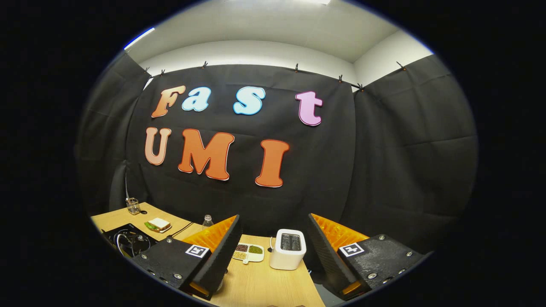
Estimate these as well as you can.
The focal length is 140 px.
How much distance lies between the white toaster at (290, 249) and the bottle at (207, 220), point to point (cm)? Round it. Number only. 37
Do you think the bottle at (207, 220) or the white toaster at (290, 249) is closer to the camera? white toaster
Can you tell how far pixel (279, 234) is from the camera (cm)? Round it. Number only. 51
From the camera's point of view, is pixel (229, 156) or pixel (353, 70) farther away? pixel (353, 70)
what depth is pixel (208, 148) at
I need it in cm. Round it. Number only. 74
